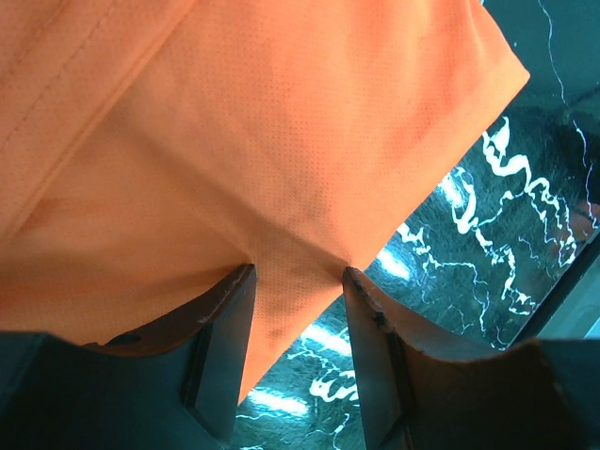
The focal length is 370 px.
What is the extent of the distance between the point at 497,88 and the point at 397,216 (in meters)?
0.067

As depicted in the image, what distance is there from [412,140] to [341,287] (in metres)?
0.068

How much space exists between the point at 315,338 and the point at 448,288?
0.105m

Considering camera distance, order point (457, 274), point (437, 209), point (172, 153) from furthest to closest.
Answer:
1. point (457, 274)
2. point (437, 209)
3. point (172, 153)

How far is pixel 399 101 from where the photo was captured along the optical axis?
13.3 cm

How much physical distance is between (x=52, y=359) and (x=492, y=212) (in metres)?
0.247

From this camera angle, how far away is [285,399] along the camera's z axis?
20.1 centimetres

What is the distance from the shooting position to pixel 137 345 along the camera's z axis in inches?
2.75

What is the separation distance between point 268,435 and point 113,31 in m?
0.206

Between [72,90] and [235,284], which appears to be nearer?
[72,90]

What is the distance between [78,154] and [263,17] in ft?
0.207

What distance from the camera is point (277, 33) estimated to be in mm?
106

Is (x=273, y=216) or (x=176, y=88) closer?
(x=176, y=88)

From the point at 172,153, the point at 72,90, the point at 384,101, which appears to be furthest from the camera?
the point at 384,101

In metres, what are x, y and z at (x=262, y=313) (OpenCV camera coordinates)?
(-0.016, 0.037, 0.154)

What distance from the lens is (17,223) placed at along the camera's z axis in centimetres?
9.7

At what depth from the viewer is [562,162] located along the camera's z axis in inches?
10.01

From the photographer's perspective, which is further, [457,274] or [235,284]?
[457,274]

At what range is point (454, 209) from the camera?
212mm

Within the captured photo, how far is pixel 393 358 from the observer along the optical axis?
7.3cm

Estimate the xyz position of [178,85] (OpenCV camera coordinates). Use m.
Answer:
(-0.034, -0.039, 0.101)

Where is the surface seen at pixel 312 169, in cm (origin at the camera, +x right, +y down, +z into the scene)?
(0.4, -1.9, 12.8)

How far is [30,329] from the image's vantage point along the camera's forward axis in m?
0.115
